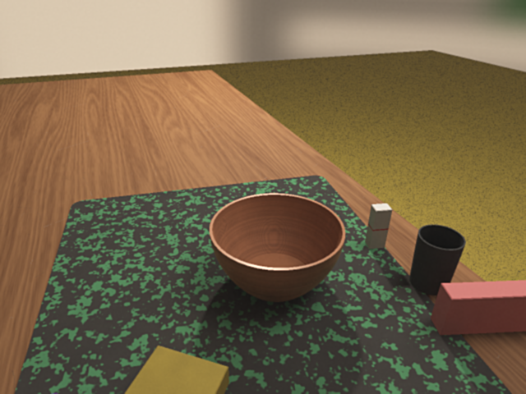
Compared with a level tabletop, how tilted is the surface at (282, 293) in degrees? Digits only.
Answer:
64
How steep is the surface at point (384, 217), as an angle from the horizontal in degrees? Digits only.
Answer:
90
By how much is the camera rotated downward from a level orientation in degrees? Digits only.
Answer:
30
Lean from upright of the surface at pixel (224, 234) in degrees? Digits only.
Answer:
20
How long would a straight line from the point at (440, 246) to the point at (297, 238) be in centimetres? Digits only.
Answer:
16.3
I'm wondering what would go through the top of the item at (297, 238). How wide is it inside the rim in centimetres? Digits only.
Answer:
13.7
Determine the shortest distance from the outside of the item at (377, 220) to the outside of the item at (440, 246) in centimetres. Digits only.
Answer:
4.8
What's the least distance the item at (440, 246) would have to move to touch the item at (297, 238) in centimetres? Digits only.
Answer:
7.9
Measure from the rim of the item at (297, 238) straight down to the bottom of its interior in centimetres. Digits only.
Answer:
6.7
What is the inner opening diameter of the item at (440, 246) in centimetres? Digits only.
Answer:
4.4
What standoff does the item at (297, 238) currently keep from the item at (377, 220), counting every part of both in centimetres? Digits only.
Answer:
6.2
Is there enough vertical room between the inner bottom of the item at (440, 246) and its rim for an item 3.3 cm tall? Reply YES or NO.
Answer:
YES
